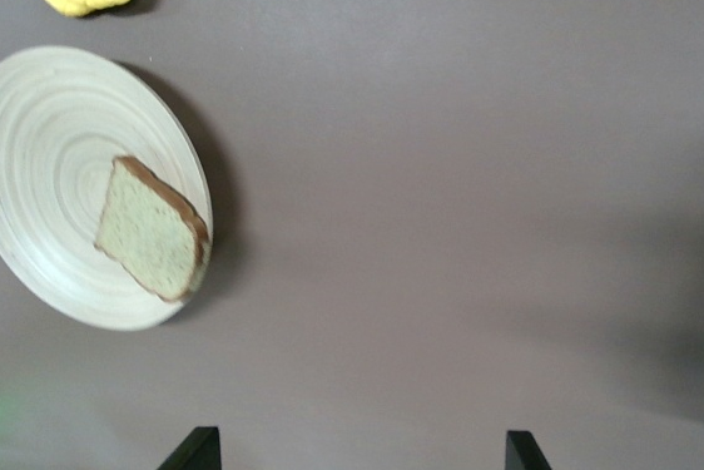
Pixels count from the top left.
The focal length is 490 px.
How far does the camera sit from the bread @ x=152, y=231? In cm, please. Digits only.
50.3
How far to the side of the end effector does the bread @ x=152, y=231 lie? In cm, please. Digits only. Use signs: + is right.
-24.4
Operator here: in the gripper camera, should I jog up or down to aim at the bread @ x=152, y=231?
up
